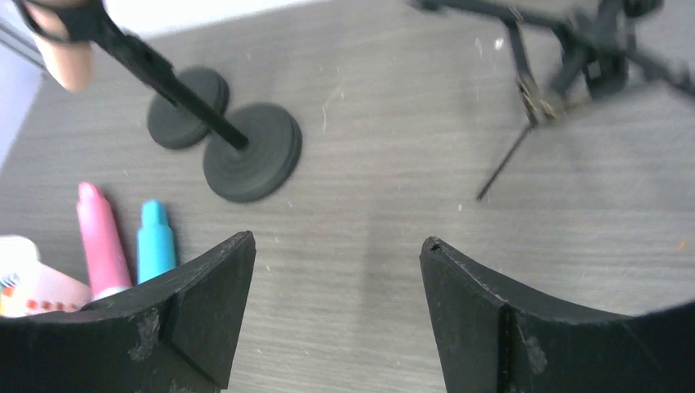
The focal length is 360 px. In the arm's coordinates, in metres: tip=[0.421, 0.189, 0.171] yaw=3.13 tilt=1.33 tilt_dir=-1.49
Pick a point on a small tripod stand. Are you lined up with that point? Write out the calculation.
Small tripod stand: at (597, 38)
Going straight down, the gripper lands at: (403, 299)
Offset right in the picture: about 0.150 m
Offset up in the picture: about 0.143 m
Picture right, in the arm's axes = (cos(yaw), sin(yaw)) = (cos(3.13), sin(3.13)) = (-1.000, 0.012)
Picture up, in the arm's axes = (-sin(yaw), cos(yaw)) = (-0.012, -1.000)
Move = offset right * picture right + offset up * picture up = 0.150 * (-1.000, 0.012) + 0.143 * (-0.012, -1.000) = (-0.152, -0.141) m
Goal = tip + move = (0.421, 0.189) + (-0.152, -0.141) = (0.269, 0.048) m
Distance to move = sqrt((-0.152)^2 + (-0.141)^2) = 0.207 m
Lined up (within 0.02 m)? 0.207 >= 0.02, so no
